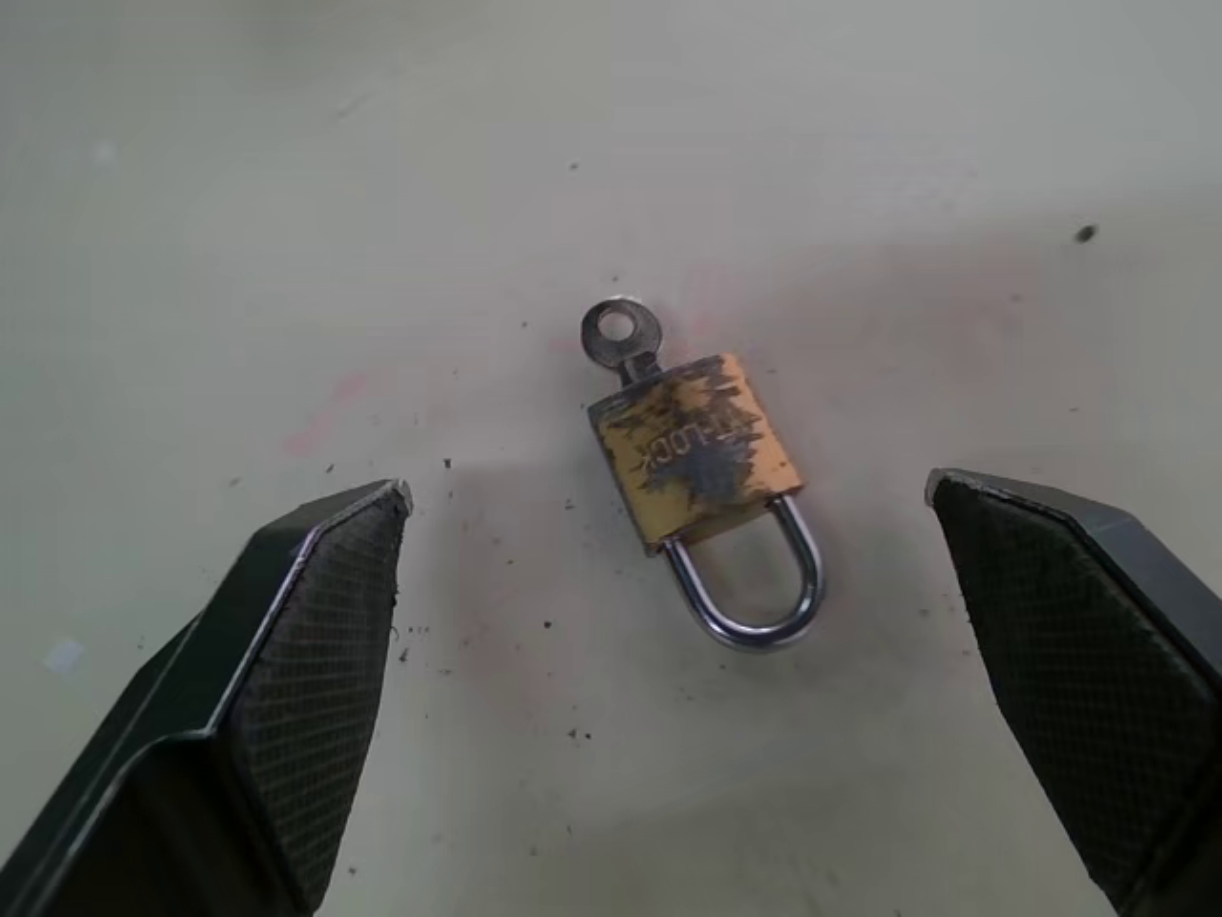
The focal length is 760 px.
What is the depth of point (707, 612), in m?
0.104
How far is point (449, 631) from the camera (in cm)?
11.0
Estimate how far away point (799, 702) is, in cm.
10.0
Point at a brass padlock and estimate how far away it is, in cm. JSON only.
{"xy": [697, 459], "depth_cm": 10.5}
